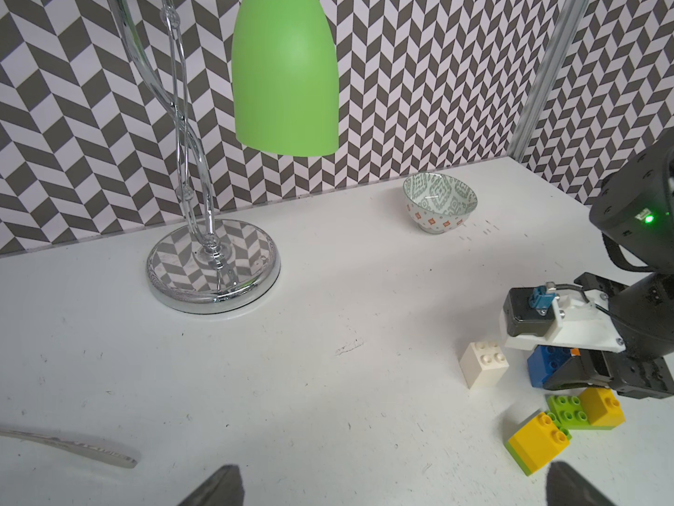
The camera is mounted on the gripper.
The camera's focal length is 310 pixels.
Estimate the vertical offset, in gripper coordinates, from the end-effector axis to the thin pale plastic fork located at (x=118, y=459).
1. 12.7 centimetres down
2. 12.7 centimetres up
1.
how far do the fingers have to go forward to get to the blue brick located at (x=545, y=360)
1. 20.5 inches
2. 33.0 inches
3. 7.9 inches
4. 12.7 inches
3.
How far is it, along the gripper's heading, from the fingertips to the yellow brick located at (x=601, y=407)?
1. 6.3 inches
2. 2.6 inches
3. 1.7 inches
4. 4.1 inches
1.
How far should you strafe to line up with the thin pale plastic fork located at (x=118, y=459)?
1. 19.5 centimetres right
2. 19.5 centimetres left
2.
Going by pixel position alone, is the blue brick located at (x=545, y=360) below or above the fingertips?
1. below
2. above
2.
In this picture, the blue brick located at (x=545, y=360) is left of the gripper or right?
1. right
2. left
1.
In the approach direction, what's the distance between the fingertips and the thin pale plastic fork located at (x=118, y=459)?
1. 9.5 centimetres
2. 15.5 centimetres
1.
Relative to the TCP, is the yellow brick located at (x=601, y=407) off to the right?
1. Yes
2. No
1.
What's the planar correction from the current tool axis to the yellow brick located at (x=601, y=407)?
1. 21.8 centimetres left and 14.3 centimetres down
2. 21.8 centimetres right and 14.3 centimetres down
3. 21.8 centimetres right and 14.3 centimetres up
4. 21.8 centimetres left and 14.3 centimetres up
2.
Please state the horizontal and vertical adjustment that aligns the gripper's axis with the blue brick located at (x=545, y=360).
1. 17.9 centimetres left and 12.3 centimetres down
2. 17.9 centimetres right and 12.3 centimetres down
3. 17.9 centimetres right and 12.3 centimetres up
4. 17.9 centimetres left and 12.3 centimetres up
2.
